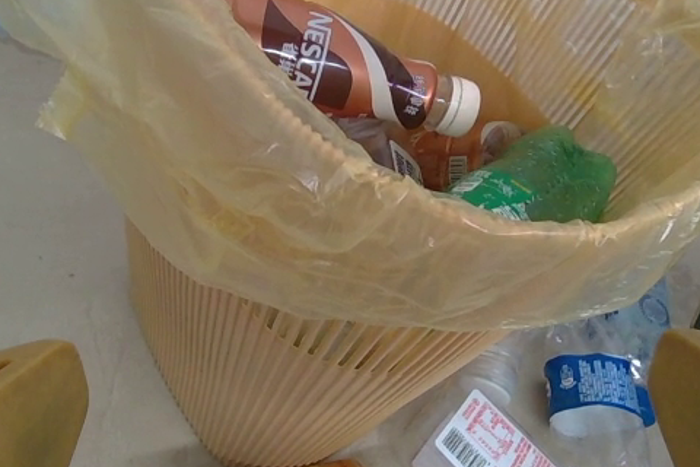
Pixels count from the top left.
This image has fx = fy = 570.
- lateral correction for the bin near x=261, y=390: 0.041 metres to the left
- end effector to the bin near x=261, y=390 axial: 0.099 metres
